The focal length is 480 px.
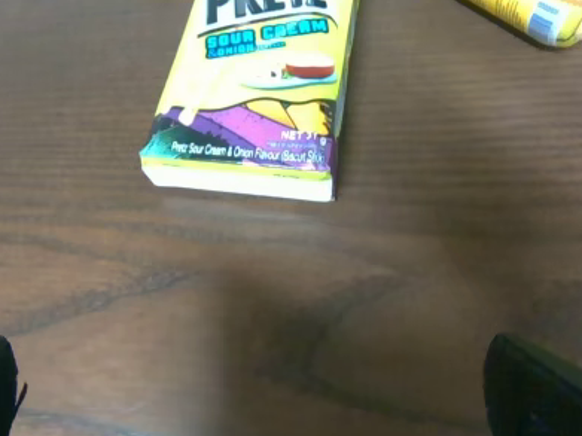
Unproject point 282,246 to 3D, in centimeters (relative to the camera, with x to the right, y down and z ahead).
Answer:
(-0.4, 1.1, 19.4)

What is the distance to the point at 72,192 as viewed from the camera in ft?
0.69

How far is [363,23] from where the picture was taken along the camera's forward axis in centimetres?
24.4

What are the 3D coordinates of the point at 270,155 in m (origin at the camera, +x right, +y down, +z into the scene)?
(-0.008, -0.024, 0.181)

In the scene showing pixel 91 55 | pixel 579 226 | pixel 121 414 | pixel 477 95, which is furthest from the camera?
pixel 91 55

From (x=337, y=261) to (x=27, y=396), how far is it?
0.13 meters

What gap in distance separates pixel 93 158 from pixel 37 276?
0.06 m

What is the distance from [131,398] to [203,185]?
8.5 cm

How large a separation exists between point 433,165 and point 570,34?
8.2 cm

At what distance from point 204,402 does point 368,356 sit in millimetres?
60

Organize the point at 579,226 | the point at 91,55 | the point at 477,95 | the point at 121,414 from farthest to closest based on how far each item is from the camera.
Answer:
the point at 91,55 > the point at 477,95 > the point at 579,226 > the point at 121,414

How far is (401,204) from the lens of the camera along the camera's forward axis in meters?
0.20

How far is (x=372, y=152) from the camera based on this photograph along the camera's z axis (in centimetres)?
21.1

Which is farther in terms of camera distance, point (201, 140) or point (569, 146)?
point (569, 146)

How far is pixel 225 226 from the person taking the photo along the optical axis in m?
0.20

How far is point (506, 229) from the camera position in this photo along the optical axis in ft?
0.64

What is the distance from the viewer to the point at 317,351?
17.6 centimetres

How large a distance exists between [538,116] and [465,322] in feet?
0.32

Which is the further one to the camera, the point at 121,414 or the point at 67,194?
the point at 67,194

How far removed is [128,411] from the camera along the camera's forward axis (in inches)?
6.68

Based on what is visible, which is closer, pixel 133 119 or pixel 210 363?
pixel 210 363

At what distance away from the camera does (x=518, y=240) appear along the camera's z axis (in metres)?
0.19

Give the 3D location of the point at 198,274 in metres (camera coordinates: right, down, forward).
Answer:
(-0.037, 0.022, 0.191)
